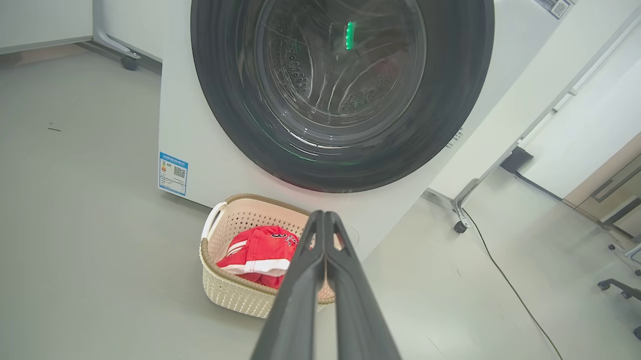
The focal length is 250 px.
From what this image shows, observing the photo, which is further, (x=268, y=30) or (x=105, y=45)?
(x=105, y=45)

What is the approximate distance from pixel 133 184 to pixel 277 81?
42.6 cm

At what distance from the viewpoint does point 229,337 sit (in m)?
0.447

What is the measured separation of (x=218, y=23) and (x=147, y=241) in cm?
42.9

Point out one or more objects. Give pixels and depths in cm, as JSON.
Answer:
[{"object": "green light", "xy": [349, 34], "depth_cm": 43.8}, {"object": "steel drum", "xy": [340, 75], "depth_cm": 47.7}]

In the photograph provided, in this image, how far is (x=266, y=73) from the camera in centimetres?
45.3

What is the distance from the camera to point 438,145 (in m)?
0.437

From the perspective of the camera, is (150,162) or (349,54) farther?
(150,162)

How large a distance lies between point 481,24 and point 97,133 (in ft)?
2.934

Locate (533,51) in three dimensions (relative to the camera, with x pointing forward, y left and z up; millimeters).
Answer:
(399, -354, 236)

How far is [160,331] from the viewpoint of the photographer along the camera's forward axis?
0.394 meters

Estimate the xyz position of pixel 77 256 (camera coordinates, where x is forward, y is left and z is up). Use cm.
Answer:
(39.6, 41.8, -11.2)

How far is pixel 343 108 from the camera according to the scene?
50.3 cm

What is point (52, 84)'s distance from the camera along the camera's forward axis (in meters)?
0.696

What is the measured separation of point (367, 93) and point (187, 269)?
50.4 centimetres

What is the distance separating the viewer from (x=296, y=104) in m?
0.493

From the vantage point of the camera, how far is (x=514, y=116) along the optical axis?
1.022 m

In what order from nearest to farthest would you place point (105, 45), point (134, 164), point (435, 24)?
point (435, 24) < point (134, 164) < point (105, 45)
